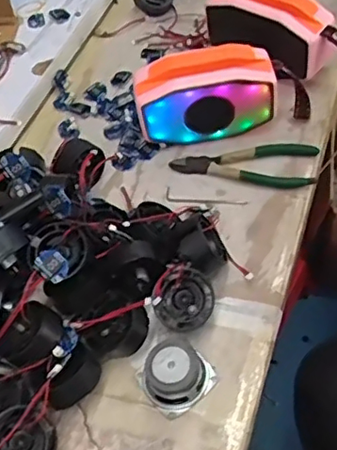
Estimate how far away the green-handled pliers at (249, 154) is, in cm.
62.6
